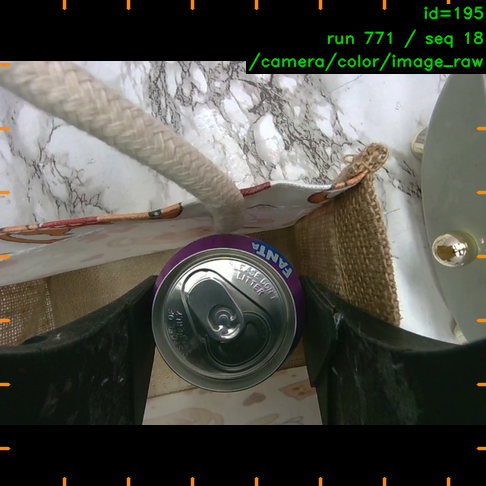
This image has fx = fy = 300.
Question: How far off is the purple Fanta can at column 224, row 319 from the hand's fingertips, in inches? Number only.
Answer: 1.6

